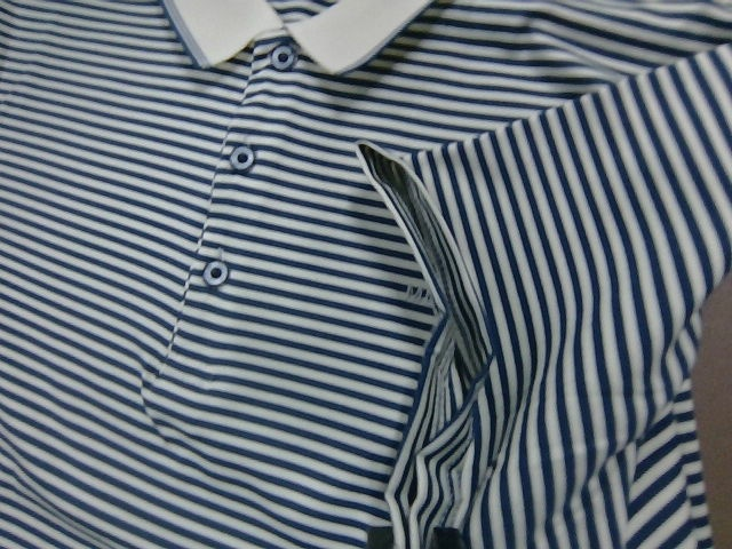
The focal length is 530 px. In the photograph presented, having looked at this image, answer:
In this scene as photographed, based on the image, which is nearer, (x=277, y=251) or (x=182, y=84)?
(x=277, y=251)

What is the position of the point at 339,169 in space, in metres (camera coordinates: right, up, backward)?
(-0.012, 0.042, -0.217)

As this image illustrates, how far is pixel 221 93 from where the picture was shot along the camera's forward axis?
242 millimetres

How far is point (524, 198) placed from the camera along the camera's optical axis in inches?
7.45

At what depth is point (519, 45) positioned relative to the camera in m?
0.209

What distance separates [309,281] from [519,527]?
0.365 feet

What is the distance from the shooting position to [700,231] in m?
0.168

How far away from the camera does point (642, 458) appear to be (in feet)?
0.542

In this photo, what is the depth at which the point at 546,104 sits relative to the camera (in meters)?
0.202

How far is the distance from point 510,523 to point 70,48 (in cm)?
29.5

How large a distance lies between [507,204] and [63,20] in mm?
252

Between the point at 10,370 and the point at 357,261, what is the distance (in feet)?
0.533

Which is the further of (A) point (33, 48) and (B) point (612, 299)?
(A) point (33, 48)

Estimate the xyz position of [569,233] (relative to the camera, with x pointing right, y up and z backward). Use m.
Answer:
(0.070, 0.013, -0.183)

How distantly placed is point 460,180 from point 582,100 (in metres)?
0.052

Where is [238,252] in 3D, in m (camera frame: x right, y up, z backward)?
(-0.053, 0.008, -0.216)

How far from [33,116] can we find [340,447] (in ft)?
0.741

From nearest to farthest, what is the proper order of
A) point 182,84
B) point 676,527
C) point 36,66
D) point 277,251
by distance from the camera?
point 676,527 → point 277,251 → point 182,84 → point 36,66

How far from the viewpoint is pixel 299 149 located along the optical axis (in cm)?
22.1

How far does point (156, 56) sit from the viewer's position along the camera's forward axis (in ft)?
0.841

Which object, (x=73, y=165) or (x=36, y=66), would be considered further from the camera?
(x=36, y=66)

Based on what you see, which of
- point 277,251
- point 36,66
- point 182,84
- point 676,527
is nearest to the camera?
point 676,527

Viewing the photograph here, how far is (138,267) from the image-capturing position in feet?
0.747
